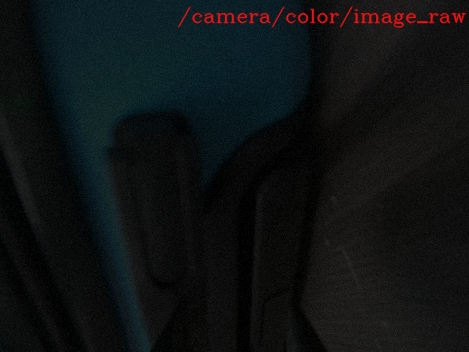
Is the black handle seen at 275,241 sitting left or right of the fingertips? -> right
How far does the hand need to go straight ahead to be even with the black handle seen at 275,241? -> 2.4cm
